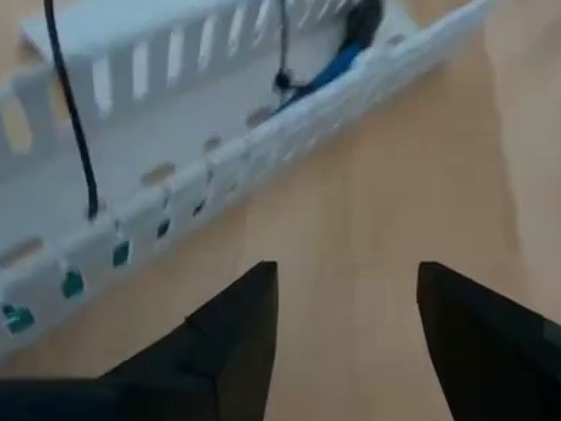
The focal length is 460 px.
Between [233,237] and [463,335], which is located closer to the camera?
[463,335]

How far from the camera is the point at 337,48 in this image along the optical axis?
0.221 meters

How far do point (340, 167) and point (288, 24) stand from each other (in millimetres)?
69

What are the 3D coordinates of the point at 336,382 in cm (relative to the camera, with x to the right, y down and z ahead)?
(1.9, 5.8, 15.4)

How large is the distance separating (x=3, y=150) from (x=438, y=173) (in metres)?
0.170

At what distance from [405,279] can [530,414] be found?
0.389ft

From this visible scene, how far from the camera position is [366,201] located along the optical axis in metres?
0.189

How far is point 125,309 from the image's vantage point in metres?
0.146

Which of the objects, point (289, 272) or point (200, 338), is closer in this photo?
point (200, 338)

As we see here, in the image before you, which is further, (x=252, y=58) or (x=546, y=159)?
(x=546, y=159)

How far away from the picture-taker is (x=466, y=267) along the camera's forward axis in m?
0.190

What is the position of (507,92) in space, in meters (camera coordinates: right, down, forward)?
(0.129, -0.067, 0.250)

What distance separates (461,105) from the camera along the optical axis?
0.764 feet

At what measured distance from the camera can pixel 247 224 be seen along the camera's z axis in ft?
0.557

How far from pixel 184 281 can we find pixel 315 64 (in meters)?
0.119

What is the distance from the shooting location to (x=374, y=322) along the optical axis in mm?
168

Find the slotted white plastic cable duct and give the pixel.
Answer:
[139,183]

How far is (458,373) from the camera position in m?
0.083
